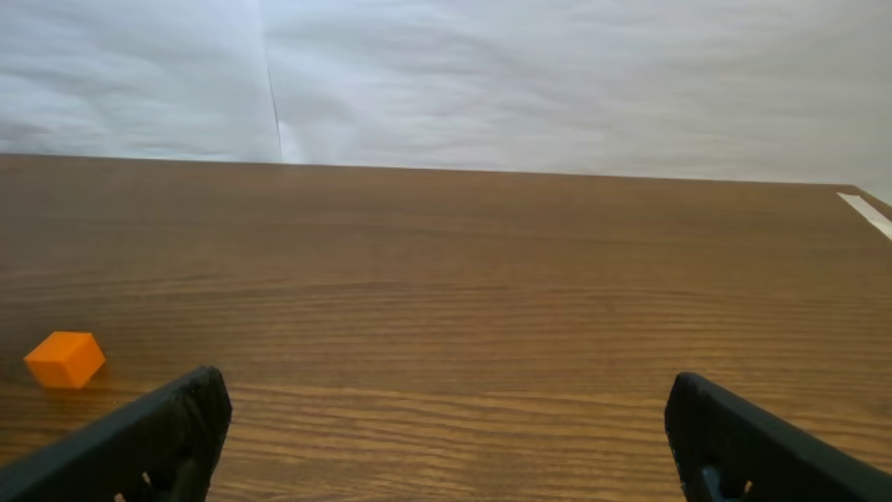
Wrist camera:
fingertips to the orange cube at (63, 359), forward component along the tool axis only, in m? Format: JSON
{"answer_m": 0.149}
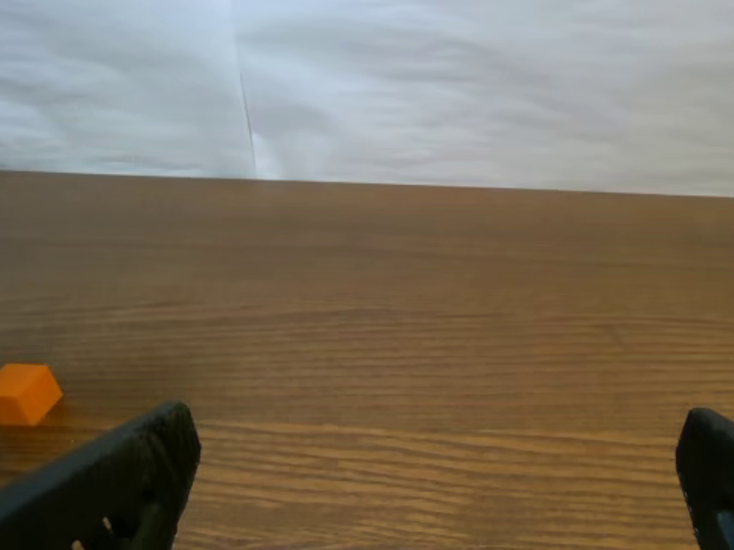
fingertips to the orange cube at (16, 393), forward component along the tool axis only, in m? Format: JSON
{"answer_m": 0.149}
